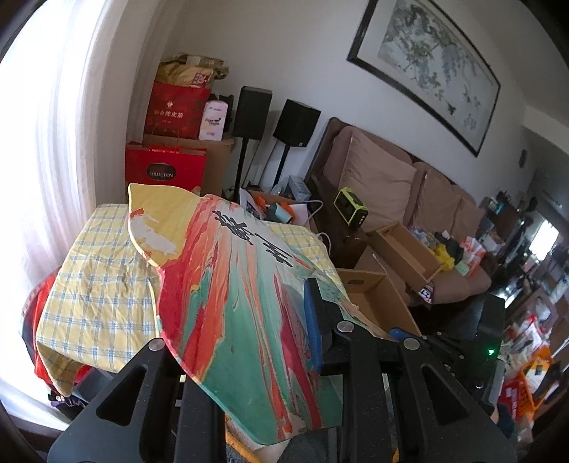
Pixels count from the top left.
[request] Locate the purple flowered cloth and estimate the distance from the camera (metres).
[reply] The camera can't see the purple flowered cloth from here.
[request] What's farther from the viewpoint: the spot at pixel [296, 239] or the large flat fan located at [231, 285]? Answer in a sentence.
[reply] I think the spot at pixel [296, 239].
